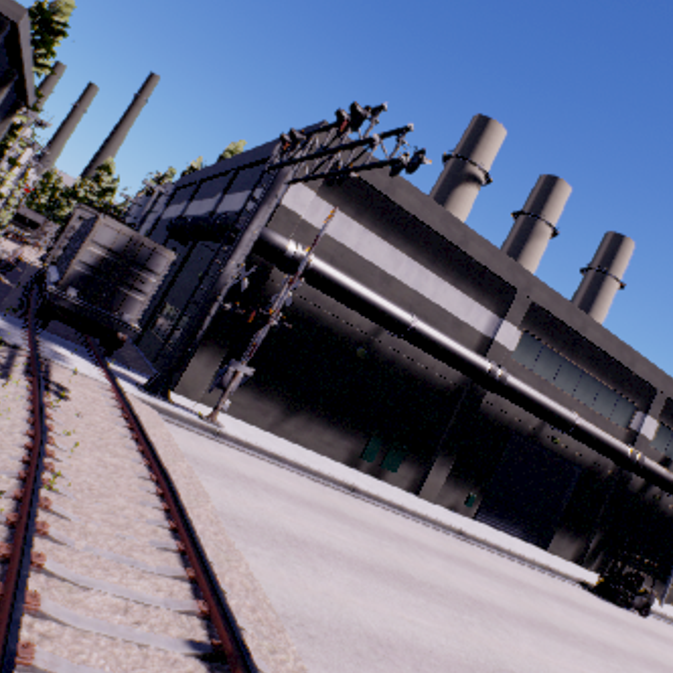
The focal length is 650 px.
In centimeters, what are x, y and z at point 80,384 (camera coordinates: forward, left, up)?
(1720, 611, -113)

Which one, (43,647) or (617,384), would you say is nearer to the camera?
(43,647)

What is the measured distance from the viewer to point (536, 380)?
29.3 m

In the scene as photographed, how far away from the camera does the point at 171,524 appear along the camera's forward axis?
1004 cm

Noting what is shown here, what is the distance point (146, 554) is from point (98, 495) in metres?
1.81

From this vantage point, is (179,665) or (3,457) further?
(3,457)

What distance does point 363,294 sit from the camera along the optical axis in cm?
2378

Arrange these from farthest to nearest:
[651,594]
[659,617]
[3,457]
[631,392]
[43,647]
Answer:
[631,392], [659,617], [651,594], [3,457], [43,647]

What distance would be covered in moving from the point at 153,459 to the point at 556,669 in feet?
29.2

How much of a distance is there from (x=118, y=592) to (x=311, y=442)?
18.3 m

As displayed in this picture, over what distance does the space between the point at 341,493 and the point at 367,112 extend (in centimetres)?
1219

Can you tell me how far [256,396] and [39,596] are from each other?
712 inches

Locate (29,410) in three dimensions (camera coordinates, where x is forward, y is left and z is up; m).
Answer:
(12.72, 5.36, -1.30)

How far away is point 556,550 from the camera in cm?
3120

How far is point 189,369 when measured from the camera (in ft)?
75.9

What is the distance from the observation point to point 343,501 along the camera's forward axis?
19.8 m

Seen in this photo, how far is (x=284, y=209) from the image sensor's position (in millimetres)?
23508

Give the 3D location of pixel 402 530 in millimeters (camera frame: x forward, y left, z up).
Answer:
(19779, -2135, -5829)

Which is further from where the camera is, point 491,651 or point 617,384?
point 617,384

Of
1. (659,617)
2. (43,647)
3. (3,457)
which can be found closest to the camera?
(43,647)

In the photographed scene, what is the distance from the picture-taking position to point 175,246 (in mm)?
38586

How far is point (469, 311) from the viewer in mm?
27337

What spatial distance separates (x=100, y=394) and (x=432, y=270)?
1403cm
